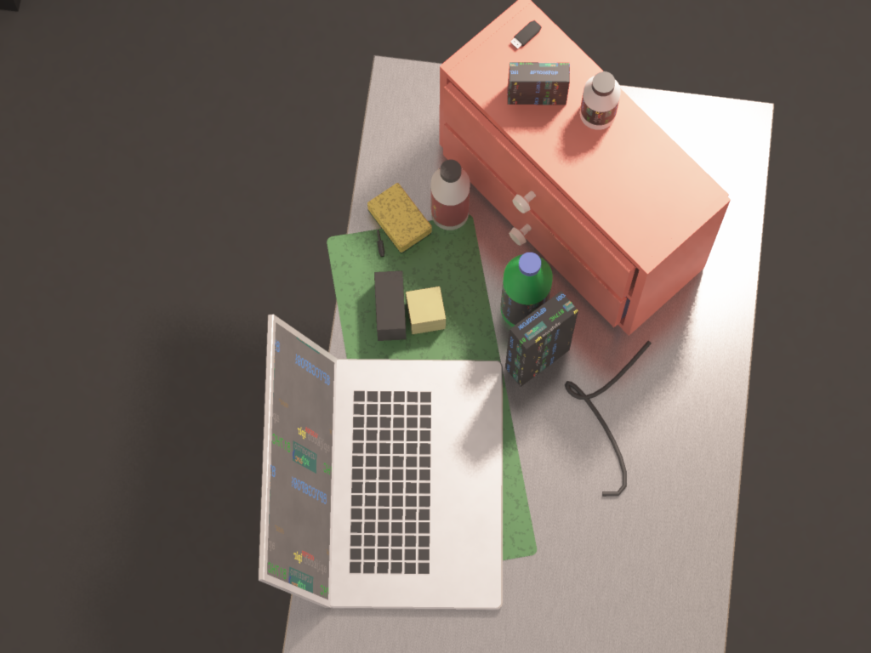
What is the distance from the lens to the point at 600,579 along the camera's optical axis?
113.46 inches

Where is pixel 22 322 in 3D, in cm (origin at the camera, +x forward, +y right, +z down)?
(388.2, -77.6, -0.7)

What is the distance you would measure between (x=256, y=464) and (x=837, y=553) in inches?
42.23

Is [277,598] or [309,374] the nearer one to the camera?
[309,374]

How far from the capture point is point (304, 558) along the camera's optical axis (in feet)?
9.150

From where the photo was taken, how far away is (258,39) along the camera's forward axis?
13.310 feet

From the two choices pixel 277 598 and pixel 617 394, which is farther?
pixel 277 598

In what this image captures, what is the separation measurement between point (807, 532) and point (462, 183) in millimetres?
1215

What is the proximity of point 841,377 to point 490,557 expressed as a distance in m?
1.210

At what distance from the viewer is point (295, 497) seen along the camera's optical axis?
9.116ft

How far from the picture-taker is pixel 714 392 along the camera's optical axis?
2.963 metres

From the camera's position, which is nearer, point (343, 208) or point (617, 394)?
point (617, 394)

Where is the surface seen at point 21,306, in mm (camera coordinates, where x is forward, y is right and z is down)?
(3892, -780, -38)

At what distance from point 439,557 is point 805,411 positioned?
1183mm

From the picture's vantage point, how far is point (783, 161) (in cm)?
398.1

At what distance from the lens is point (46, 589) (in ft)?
12.242

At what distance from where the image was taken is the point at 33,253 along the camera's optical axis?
12.872 ft
